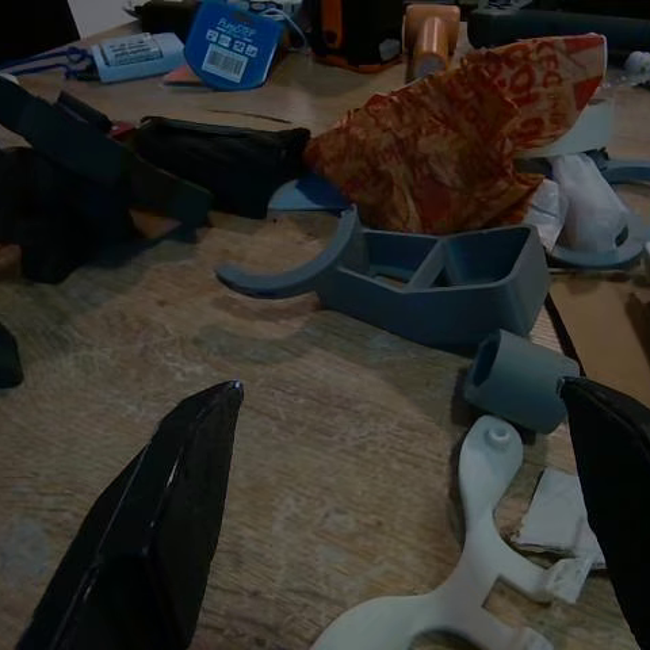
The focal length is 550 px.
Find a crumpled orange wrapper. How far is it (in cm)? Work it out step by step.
Position in the image: (469, 129)
Endpoints: (351, 201), (595, 92)
Span in the image = sqrt((595 - 351)^2 + (201 - 92)^2) = 267 px
Real span ≈ 12.5 cm
Distance = focal length * real span / span in the image = 550 * 12.5 / 267 = 25.7 cm
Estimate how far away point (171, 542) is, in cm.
7.0
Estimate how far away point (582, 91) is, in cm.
24.5
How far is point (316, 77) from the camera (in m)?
0.481
